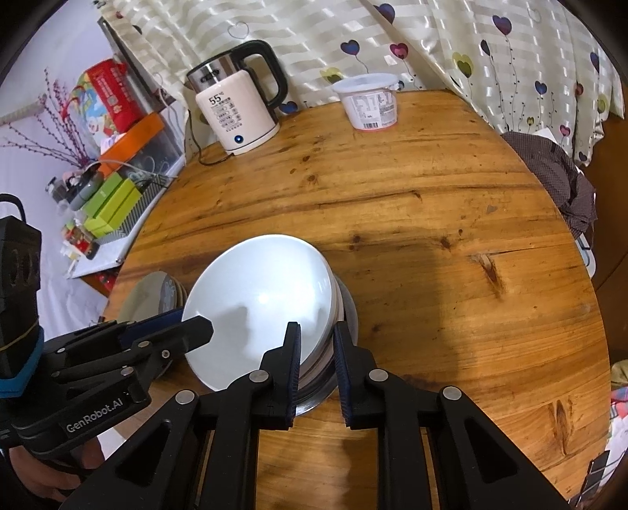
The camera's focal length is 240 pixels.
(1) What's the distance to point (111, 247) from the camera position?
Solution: about 52.9 centimeters
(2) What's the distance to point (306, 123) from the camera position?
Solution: about 47.3 centimeters
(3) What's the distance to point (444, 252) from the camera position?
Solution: about 20.0 centimeters
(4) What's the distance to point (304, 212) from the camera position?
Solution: about 29.3 centimeters
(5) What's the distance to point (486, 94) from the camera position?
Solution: about 38.8 centimeters
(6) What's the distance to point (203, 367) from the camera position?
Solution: about 13.4 centimeters
